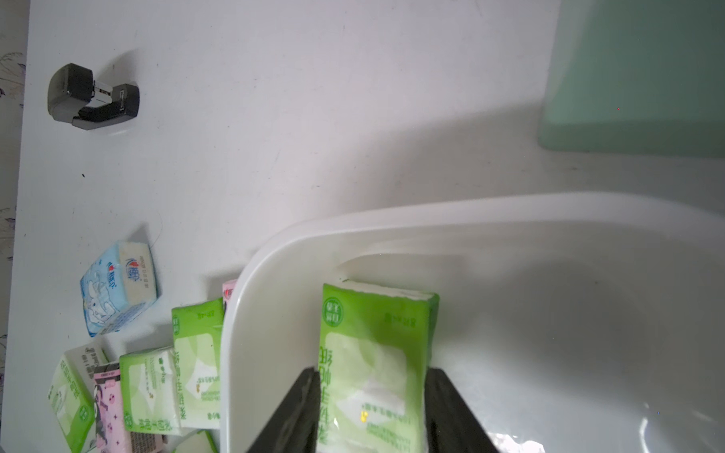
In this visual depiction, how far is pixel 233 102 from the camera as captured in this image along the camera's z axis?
0.642 feet

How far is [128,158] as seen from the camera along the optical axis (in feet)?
0.836

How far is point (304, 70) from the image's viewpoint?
170 mm

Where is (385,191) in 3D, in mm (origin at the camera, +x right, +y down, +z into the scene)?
(13, -18, 144)

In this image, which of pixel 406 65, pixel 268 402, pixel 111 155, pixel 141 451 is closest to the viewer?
pixel 268 402

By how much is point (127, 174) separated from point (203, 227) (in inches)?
4.68

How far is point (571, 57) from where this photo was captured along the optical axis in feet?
0.360

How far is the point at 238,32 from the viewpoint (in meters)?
0.197

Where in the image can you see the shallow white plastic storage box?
[355, 218]

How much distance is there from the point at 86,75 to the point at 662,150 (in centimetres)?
37.9

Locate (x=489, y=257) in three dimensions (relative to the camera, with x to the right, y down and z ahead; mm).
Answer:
(56, 13, 119)

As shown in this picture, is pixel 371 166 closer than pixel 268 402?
No

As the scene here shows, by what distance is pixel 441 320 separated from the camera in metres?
0.127

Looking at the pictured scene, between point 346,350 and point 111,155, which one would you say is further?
point 111,155

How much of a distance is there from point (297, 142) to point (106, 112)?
0.741ft

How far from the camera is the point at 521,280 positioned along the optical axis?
114mm

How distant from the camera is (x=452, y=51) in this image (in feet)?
0.434

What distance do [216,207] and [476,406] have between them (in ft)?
0.658
